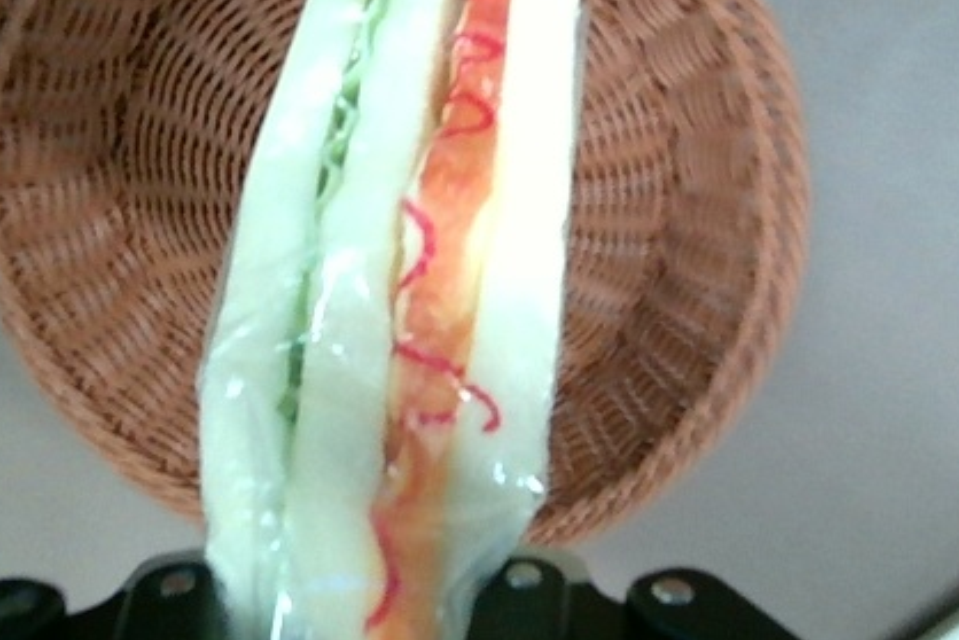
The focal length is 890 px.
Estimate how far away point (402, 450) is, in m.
0.124
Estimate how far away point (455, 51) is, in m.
0.153
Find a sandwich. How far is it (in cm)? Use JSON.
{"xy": [384, 345], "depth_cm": 12.9}
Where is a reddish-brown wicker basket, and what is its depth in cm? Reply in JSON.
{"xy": [145, 1], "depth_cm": 32.4}
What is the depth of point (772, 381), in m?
0.379
